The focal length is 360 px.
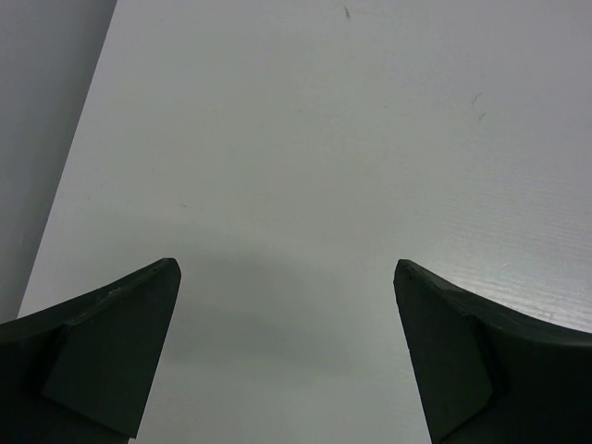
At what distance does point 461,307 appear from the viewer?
9.1 cm

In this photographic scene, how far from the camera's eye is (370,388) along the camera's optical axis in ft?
0.866

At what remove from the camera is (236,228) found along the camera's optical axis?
300 mm

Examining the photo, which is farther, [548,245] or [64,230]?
[64,230]

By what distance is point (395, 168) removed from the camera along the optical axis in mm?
289

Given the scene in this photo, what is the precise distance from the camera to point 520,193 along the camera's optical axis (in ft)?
0.893

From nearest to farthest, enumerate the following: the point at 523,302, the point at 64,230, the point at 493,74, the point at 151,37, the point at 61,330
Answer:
the point at 61,330 → the point at 523,302 → the point at 493,74 → the point at 64,230 → the point at 151,37

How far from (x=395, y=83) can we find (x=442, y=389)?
0.866ft

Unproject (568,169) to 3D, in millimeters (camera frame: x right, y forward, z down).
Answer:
(204, 270, -43)

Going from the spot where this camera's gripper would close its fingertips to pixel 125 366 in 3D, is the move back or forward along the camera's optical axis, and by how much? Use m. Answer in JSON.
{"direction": "back", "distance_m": 0.044}

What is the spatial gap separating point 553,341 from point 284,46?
32.4cm

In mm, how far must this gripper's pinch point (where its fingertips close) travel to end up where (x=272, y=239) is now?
146

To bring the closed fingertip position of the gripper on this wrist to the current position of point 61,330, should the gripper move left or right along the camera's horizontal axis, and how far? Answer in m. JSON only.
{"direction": "left", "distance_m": 0.046}

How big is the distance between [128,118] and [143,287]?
0.269 meters

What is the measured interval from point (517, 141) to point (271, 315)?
0.236 metres

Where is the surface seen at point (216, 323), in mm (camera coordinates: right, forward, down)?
(-65, 289, 77)

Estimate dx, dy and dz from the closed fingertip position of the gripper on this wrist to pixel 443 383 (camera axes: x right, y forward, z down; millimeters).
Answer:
(46, -49, 27)

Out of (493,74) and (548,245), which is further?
(493,74)

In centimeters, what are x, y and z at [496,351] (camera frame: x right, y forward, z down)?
(4.0, 7.3, 2.5)

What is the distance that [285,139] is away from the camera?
0.308m

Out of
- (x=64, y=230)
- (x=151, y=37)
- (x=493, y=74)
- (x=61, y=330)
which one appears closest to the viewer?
(x=61, y=330)

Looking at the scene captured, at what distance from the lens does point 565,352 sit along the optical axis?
0.054 metres

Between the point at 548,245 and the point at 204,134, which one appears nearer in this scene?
the point at 548,245

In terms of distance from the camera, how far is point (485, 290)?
26.4cm

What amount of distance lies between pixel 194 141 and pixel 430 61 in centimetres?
21.3

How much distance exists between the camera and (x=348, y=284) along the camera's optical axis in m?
0.279

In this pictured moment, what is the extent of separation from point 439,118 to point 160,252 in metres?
0.257
